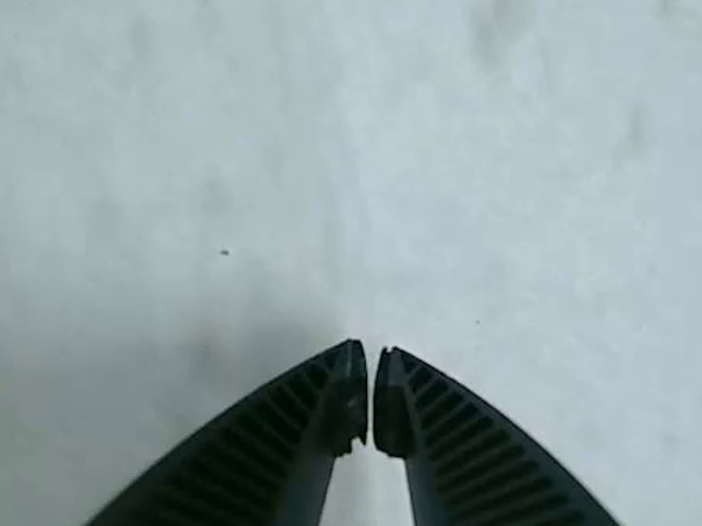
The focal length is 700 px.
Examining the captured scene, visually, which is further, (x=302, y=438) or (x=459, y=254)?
(x=459, y=254)

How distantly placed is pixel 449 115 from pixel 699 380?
0.083m

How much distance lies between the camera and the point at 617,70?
0.511ft

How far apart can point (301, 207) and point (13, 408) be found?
0.202ft

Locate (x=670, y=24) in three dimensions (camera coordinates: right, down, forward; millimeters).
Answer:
(75, -56, 159)

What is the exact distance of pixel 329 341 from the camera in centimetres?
13.9

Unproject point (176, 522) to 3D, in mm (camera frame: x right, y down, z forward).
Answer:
(-21, 31, 88)

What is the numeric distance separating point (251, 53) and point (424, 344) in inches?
2.65

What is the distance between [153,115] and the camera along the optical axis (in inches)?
5.28

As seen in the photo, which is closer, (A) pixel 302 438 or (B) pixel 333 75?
(A) pixel 302 438

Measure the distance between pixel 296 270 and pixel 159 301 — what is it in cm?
2.6

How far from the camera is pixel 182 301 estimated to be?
13.4 cm

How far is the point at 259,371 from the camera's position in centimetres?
13.6

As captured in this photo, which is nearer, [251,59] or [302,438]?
[302,438]

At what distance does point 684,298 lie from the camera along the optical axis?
157 mm

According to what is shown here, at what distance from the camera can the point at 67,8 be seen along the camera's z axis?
132 mm

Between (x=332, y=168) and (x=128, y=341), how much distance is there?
5.0 cm

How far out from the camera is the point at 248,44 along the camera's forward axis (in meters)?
0.138

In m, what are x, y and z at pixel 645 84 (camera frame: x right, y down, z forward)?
(0.068, -0.041, 0.157)

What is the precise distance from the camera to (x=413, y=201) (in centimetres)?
14.4

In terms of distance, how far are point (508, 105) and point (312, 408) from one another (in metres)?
0.080
